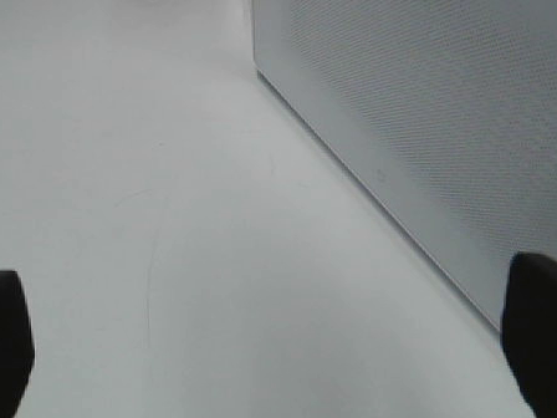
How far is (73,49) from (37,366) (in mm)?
305

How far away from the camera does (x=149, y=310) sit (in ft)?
1.299

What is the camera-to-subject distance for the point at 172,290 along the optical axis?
1.327 ft

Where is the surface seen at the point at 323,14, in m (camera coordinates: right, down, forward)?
(0.030, -0.128, 0.397)

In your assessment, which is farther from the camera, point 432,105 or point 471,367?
point 471,367

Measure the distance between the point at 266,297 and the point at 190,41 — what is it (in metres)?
0.278

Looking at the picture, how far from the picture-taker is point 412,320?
0.392 m

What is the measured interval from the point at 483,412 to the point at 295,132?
243 mm

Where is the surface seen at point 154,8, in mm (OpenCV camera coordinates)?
(-122, -198, 595)

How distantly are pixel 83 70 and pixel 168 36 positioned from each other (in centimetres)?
8.5

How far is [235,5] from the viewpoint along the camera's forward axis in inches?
23.49

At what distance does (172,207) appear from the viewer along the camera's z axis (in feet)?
1.463

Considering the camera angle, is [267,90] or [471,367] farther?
[267,90]

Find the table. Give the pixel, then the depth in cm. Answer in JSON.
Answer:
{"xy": [97, 149], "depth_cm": 48.0}

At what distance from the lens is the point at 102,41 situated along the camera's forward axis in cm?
56.2

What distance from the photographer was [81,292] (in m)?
0.403

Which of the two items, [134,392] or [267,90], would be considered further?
[267,90]

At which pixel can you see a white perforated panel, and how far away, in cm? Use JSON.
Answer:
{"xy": [458, 87], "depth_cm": 31.5}

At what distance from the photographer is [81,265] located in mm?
416
